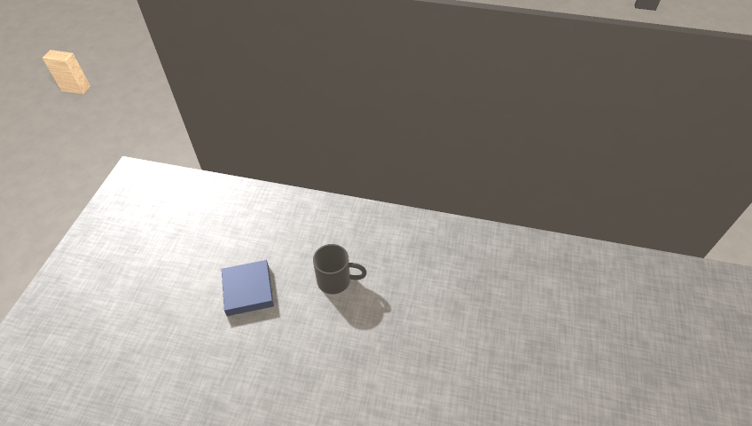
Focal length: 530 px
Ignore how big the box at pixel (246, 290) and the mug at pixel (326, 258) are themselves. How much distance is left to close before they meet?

about 9.4 centimeters

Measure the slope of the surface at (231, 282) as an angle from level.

about 0 degrees

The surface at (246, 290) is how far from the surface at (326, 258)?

about 17.5 centimeters

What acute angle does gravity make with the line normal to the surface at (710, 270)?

about 0 degrees

